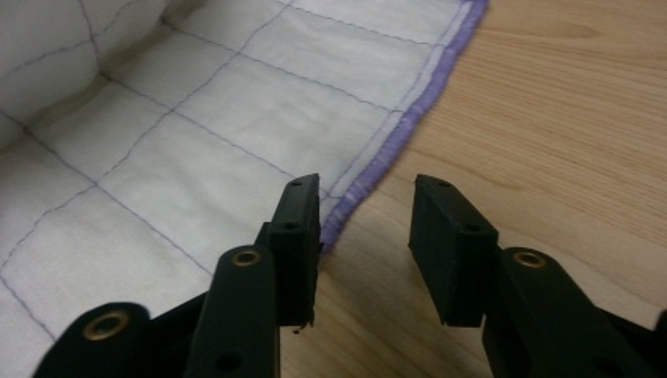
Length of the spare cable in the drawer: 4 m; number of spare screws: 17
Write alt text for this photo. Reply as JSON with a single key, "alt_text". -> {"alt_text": "A black two-fingered gripper held open over the edge of a white stitched cloth with a purple border, lying on a wood-grain surface."}
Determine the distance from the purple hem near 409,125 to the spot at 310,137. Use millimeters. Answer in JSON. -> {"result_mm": 40}
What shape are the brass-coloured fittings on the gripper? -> Round, like small rings
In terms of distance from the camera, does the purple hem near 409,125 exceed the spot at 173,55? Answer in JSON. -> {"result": false}
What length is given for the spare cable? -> 4 m
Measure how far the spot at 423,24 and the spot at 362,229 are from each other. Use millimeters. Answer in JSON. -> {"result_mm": 114}
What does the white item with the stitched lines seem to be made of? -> Fabric
